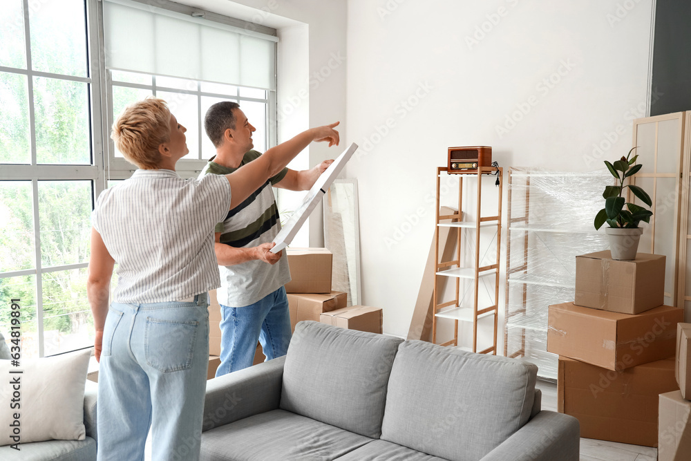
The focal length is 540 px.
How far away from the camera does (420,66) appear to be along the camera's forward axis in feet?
13.4

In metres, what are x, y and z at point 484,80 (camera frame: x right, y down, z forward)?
(0.97, -1.04, 3.78)

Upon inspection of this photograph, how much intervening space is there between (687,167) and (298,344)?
6.88 feet

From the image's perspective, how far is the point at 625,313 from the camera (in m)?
2.61

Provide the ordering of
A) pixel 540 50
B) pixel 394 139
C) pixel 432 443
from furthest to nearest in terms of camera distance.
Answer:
pixel 394 139
pixel 540 50
pixel 432 443

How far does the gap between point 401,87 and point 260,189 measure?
7.90 ft

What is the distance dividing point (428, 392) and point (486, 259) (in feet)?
7.07

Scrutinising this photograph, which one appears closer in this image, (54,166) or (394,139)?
(54,166)

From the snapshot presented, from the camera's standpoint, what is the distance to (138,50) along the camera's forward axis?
11.1ft

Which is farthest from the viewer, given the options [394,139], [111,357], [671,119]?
[394,139]

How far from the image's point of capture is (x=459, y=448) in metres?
1.77

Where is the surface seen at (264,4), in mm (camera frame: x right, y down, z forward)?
(-565, -1585, 3822)

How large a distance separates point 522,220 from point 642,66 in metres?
1.12

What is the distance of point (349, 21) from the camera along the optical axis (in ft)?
14.7

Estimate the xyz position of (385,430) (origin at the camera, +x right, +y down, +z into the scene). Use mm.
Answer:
(144, 712, 1943)

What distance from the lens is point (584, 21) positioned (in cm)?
335

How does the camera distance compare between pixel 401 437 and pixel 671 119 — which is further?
pixel 671 119

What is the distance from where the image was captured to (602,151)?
3320 millimetres

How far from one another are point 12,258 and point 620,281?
10.2 feet

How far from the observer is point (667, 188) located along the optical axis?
2.82 metres

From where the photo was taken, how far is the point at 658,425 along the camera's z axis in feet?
7.09

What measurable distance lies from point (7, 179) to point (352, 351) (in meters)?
2.09

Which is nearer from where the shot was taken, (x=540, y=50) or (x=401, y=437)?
(x=401, y=437)
